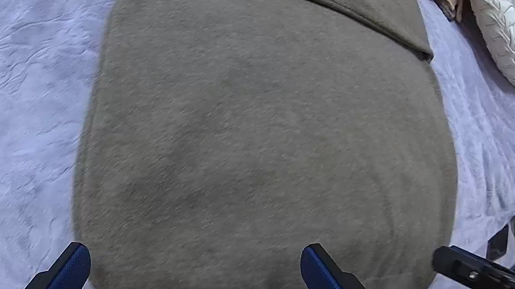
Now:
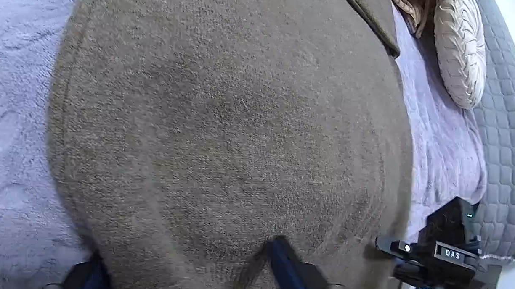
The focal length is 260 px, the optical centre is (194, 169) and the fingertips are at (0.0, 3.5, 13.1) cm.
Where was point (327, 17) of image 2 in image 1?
[323, 57]
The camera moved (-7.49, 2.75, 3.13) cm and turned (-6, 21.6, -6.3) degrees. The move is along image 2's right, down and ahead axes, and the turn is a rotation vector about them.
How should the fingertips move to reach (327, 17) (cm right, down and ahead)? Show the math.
In image 1: (323, 57)
Lens distortion: too large to triangulate
Estimated depth ≈ 19.0 cm
Right of the camera ≈ 12.5 cm
Down from the camera ≈ -14.4 cm
From the fingertips = (right, down, depth) − fingertips = (12.5, -14.4, 19.0) − (0.0, 3.5, 13.1) = (12.5, -17.9, 5.9) cm
Would the fingertips close on that exact spot? no
